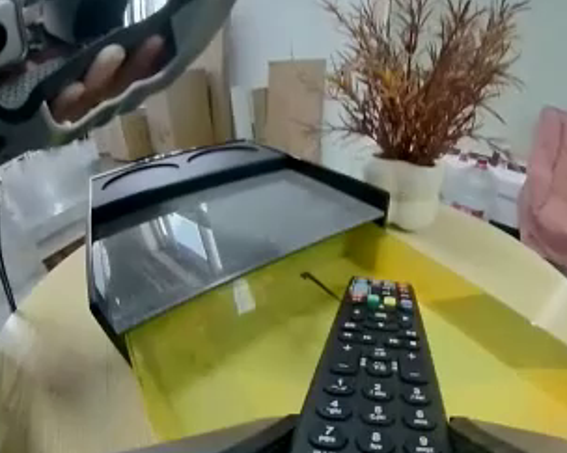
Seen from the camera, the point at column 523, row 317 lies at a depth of 126 mm.
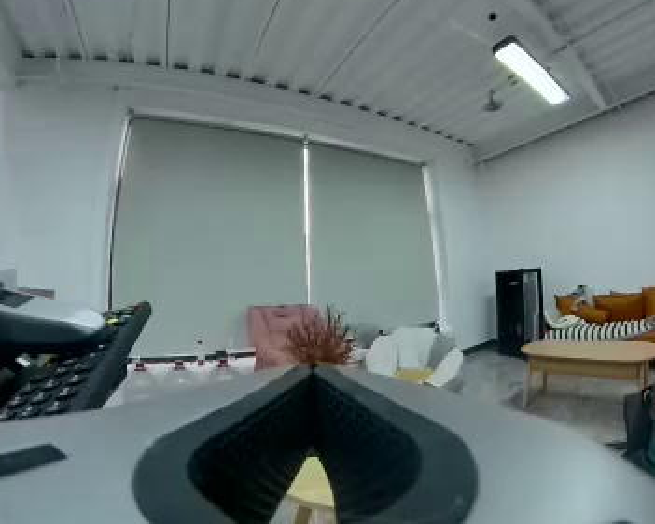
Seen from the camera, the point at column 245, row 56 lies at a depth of 1977 mm.
